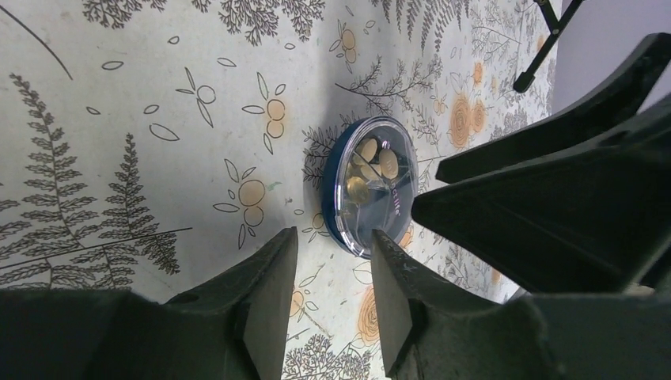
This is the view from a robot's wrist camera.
Seen from the camera, the dish at (370, 186) lies at a depth of 0.182 meters.
Along the camera's viewing axis, point (542, 25) is 0.458 meters out.
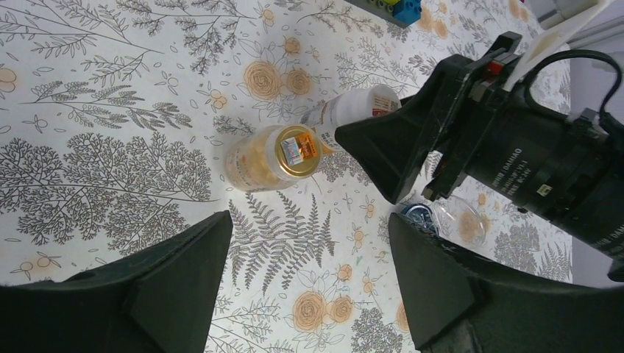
Seen from the camera, point (363, 153) lies at a depth of 0.240 meters.
Along the camera's viewing axis, point (366, 46) is 0.394 meters out.
